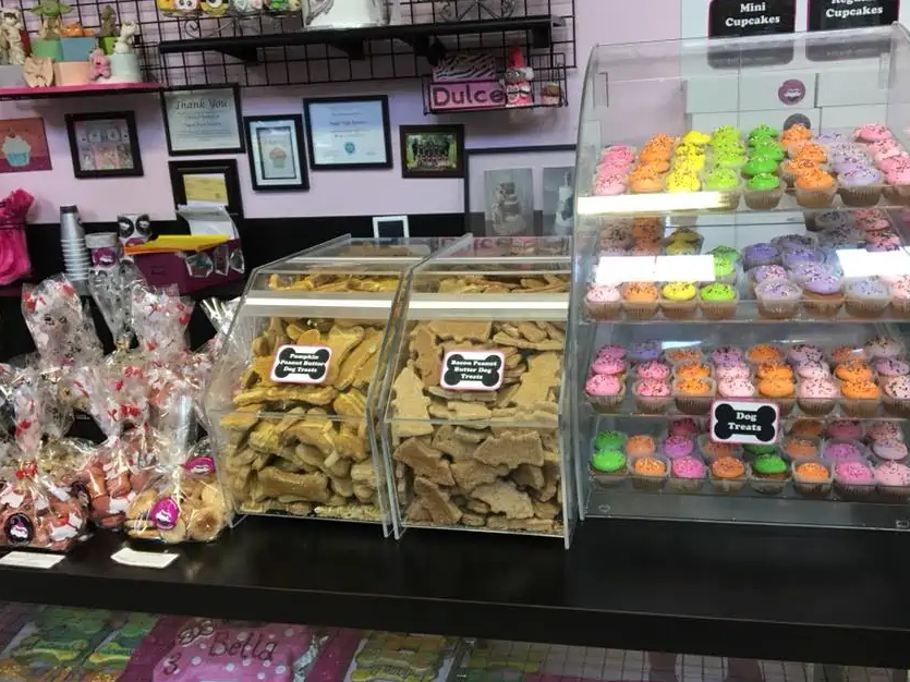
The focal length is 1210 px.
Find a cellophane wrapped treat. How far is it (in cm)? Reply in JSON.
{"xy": [35, 483], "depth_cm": 132.5}
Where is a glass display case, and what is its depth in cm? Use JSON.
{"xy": [757, 288], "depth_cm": 124.5}
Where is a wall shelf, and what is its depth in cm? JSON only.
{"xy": [361, 36], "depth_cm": 194.7}
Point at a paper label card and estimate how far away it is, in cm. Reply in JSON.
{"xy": [744, 422], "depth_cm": 123.3}
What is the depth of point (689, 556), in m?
1.219
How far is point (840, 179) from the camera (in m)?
1.238
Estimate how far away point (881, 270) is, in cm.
123.2
